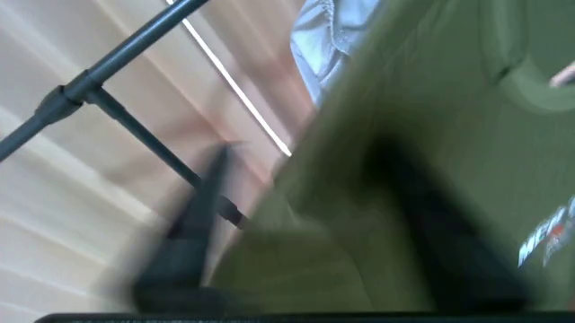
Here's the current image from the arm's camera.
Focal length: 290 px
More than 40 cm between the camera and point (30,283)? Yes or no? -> yes
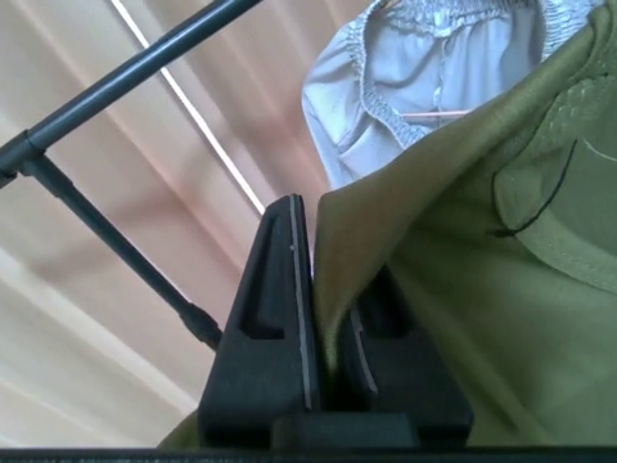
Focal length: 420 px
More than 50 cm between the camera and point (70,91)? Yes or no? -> yes
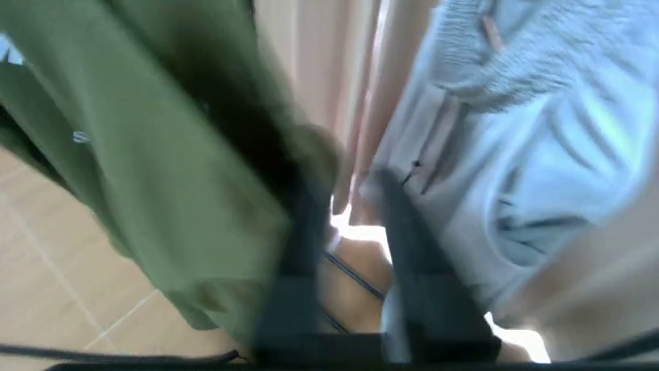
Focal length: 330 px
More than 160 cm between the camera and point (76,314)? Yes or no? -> no
